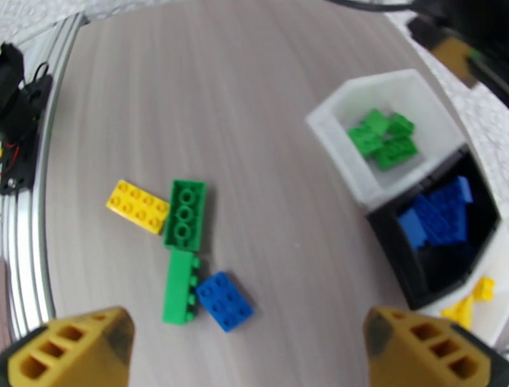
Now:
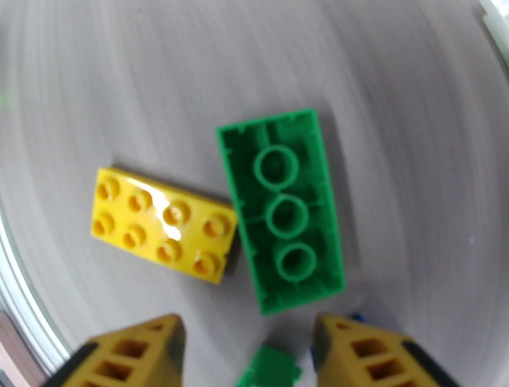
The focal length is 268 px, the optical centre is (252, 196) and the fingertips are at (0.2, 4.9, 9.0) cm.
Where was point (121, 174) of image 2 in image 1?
[129, 183]
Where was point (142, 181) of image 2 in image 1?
[136, 188]
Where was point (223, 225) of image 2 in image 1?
[164, 206]
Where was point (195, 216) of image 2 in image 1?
[155, 202]
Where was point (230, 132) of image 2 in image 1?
[176, 182]
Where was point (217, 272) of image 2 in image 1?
[157, 226]
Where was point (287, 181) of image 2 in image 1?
[189, 202]
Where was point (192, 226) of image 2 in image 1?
[152, 206]
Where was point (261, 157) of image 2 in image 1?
[182, 192]
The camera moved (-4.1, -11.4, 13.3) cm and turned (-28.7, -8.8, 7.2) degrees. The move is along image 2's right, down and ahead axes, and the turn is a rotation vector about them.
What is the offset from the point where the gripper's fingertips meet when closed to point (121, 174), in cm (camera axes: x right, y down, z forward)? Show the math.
Same point in image 1: (129, 183)
Lens distortion: small
With the camera's turn undone = (129, 183) rotated by (28.7, 8.8, -7.2) degrees = (153, 54)
Disparity in y = 54 - 174 = -120 px
Pixels from centre = 54 - 196 = -142 px
Depth = (focal length * move down - pixels from centre * move ahead) / disparity = (268 * (-11.4) - (-142) * 13.3) / (-120) = (-3055.2 - (-1888.6)) / (-120) = -1166.6 / (-120) = 9.7 cm
Right of the camera: about -5.2 cm
Down from the camera: about -0.9 cm
Offset = (right, down, depth) - fingertips = (-5.2, -0.9, 9.7) - (0.2, 4.9, 9.0) = (-5.4, -5.8, 0.7) cm
Would closing now pinch that exact spot? no
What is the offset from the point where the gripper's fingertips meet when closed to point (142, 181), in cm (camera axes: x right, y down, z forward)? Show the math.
Same point in image 1: (136, 188)
Lens distortion: small
With the camera's turn undone = (136, 188) rotated by (28.7, 8.8, -7.2) degrees = (161, 58)
Disparity in y = 58 - 181 = -123 px
Pixels from centre = 58 - 196 = -138 px
Depth = (focal length * move down - pixels from centre * move ahead) / disparity = (268 * (-11.4) - (-138) * 13.3) / (-123) = (-3055.2 - (-1835.4)) / (-123) = -1219.8 / (-123) = 9.9 cm
Right of the camera: about -4.3 cm
Down from the camera: about -0.6 cm
Offset = (right, down, depth) - fingertips = (-4.3, -0.6, 9.9) - (0.2, 4.9, 9.0) = (-4.5, -5.5, 0.9) cm
Would closing now pinch that exact spot? no
